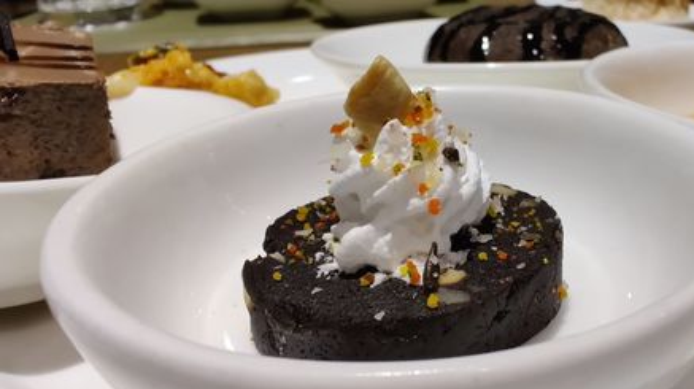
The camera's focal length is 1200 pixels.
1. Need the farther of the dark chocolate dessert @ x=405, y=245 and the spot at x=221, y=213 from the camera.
spot at x=221, y=213
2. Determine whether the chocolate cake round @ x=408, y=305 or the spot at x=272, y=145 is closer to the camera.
chocolate cake round @ x=408, y=305
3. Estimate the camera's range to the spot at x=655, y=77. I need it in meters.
0.303
